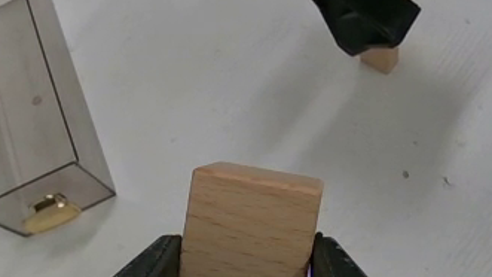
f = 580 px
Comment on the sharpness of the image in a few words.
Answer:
Slightly soft and low resolution.
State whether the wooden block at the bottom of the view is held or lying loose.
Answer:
It appears to be held between the gripper's dark fingers.
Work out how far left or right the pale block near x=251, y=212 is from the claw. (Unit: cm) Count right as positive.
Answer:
+0.2
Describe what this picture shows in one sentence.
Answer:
A wooden block sits between dark gripper fingers at the bottom of the view, above a pale surface with a clear-sided container at the left and a black object beside a small piece of wood at the top right.
